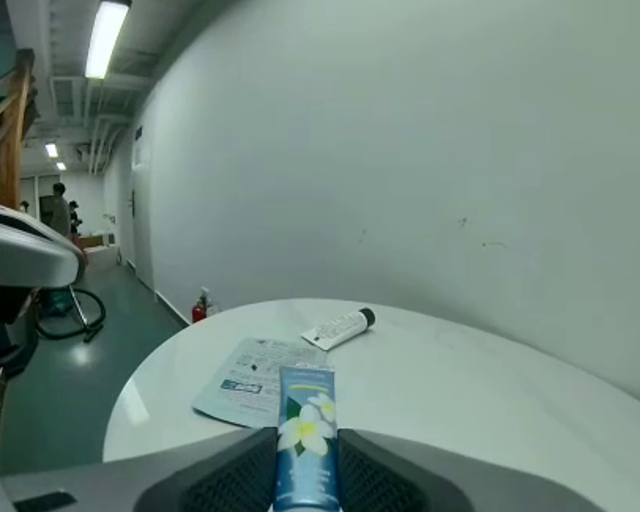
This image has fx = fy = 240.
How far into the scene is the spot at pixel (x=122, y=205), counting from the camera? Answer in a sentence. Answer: From where the picture was taken, the spot at pixel (x=122, y=205) is about 124.3 in away.
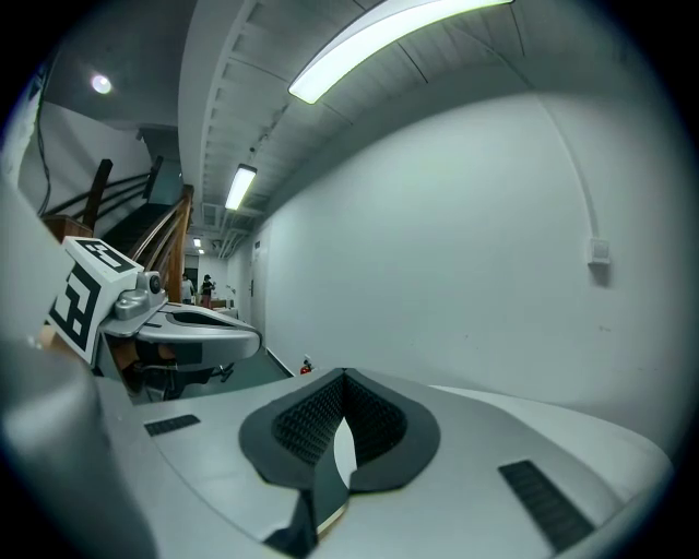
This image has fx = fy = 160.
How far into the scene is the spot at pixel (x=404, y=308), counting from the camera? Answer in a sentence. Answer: From where the picture was taken, the spot at pixel (x=404, y=308) is about 32.2 in away.
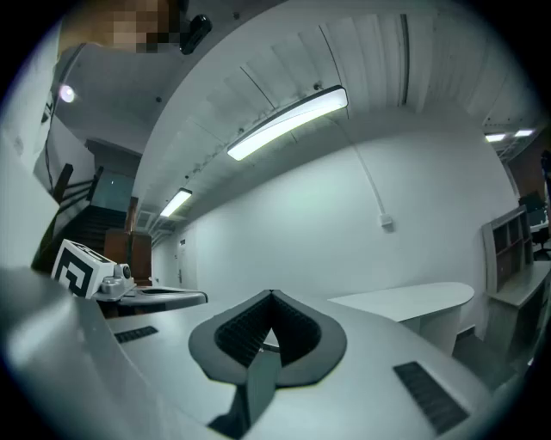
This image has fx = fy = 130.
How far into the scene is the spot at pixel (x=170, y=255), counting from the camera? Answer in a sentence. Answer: From where the picture was taken, the spot at pixel (x=170, y=255) is about 129.7 in away.
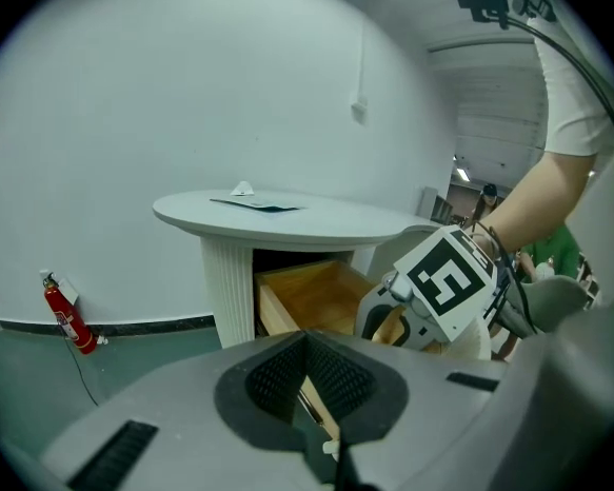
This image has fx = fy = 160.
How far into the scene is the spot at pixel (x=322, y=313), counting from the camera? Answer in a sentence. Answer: From where the picture was taken, the spot at pixel (x=322, y=313) is about 14.1 in away.
